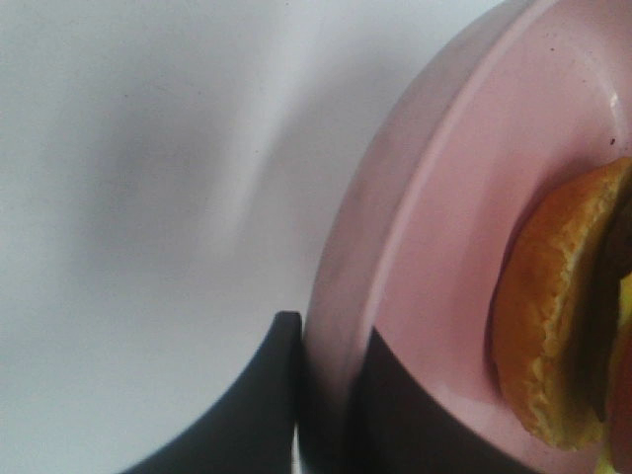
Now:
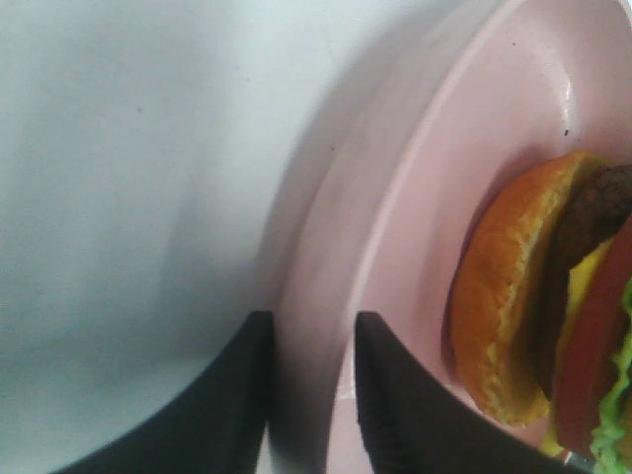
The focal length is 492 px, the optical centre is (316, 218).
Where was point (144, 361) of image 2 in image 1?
[96, 260]
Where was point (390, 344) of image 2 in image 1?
on the gripper
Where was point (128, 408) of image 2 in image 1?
[80, 289]
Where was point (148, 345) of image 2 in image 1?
[101, 250]
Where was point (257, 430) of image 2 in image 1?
on the gripper
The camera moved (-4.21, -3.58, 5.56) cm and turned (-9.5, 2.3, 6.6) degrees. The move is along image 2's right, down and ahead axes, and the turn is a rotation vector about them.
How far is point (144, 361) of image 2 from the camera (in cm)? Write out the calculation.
Match in image 1: (96, 260)
Lens distortion: small
Without the rotation = (96, 260) rotated by (9.5, -2.3, -6.6) degrees = (75, 205)
Disparity in y = 205 - 361 = -156 px
Pixels from centre = 205 - 218 = -13 px
Depth = (focal length × move down - pixels from centre × move ahead) / disparity = (492 × (-3.58) - (-13) × 5.56) / (-156) = (-1761.36 - (-72.28)) / (-156) = -1689.08 / (-156) = 10.8 cm
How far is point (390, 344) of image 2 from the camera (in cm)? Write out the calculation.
Match in image 1: it moves with the camera, so can't triangulate
Estimated depth ≈ 10.0 cm
